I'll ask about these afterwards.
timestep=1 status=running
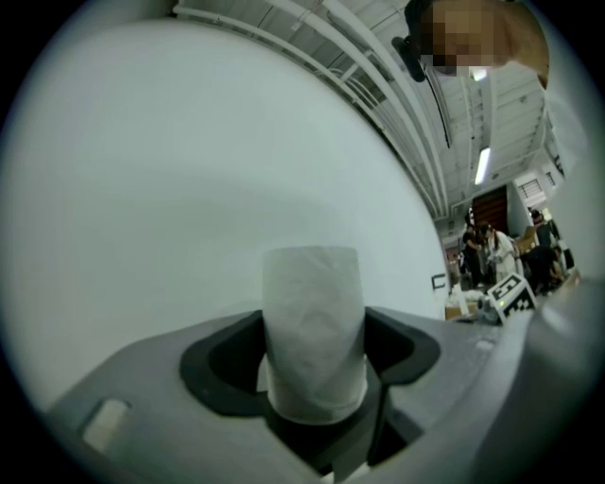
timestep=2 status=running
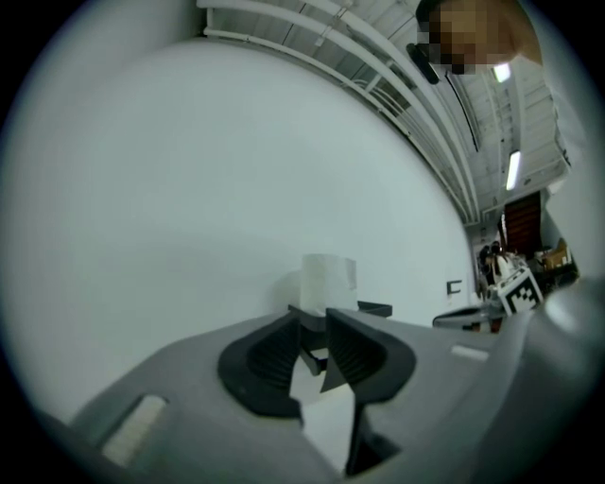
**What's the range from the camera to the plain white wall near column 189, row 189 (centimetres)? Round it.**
About 21 cm

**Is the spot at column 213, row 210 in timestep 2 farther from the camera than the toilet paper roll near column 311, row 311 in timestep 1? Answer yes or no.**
Yes

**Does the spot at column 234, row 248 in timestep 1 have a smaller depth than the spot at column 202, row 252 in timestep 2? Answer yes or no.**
Yes

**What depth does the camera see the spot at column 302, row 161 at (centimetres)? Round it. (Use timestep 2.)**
About 38 cm

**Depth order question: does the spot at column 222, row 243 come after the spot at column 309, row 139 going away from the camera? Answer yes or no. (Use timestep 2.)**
No

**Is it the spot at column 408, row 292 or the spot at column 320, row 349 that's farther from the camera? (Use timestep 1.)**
The spot at column 408, row 292

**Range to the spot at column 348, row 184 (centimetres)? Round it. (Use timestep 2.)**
About 46 cm

